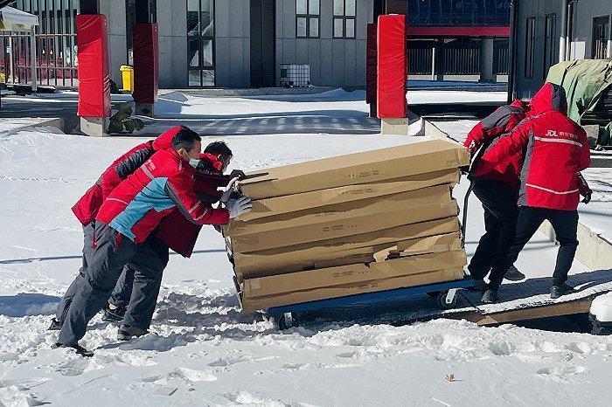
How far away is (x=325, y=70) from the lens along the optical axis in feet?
143

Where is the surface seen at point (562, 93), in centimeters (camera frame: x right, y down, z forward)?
(189, -81, 730)

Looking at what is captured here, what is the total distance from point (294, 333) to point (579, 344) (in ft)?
6.24

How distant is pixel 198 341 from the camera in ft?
21.9

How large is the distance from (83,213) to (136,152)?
0.55m

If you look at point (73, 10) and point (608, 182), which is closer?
point (608, 182)

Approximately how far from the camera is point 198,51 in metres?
41.5

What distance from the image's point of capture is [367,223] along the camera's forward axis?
23.2 feet

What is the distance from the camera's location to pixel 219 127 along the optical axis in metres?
24.3

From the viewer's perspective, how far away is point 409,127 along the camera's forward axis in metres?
23.1

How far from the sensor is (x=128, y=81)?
132 feet

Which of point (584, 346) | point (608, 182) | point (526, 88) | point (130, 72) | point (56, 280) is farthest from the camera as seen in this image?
point (130, 72)

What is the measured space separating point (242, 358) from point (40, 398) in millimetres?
1314

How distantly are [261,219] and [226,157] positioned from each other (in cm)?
53

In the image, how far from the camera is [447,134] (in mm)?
18750

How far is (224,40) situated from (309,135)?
21504 mm

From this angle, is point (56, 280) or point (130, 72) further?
point (130, 72)

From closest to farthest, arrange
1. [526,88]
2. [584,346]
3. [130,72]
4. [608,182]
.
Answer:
1. [584,346]
2. [608,182]
3. [526,88]
4. [130,72]

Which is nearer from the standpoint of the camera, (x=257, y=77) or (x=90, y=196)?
(x=90, y=196)

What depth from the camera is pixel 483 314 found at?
7152mm

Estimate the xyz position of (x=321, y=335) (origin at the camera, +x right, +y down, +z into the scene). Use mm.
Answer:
(103, 888, 6645)

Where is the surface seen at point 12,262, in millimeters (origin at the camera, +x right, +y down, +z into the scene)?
(-2672, 538, 9031)

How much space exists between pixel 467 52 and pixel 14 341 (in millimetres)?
51873
